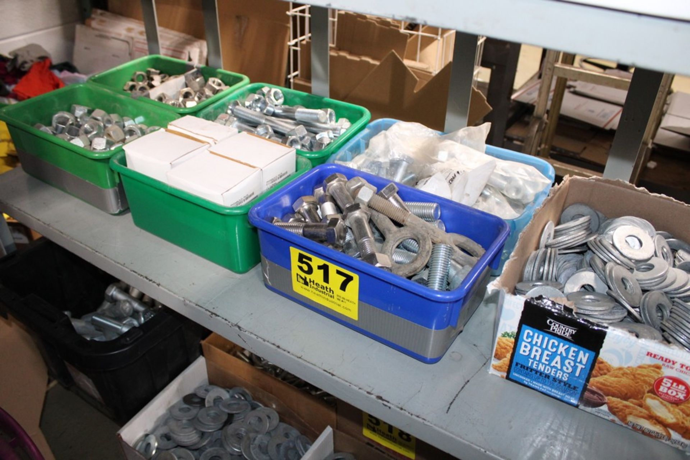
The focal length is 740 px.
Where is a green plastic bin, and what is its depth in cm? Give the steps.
Pixel: (196, 218)
Edges: (110, 164), (258, 237)
Size in the image = sqrt((258 - 110)^2 + (237 - 164)^2) = 165 px
Actual size: about 23.3 cm
Distance = focal length * actual size / size in the image = 740 * 23.3 / 165 = 104.5 cm
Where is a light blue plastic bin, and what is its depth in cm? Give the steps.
Pixel: (491, 151)
Edges: (354, 136), (539, 205)
Size in the image = sqrt((539 - 354)^2 + (205 - 136)^2) = 197 px
Actual size: about 30.2 cm
Distance = focal length * actual size / size in the image = 740 * 30.2 / 197 = 113.4 cm
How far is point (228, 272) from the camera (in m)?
1.06
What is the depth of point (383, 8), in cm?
71.4
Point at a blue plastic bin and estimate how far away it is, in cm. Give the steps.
Pixel: (377, 288)
Edges: (259, 238), (481, 301)
Size in the image = sqrt((481 - 259)^2 + (301 - 238)^2) = 231 px
Actual size: about 28.6 cm
Distance = focal length * actual size / size in the image = 740 * 28.6 / 231 = 91.6 cm
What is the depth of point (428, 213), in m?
0.99
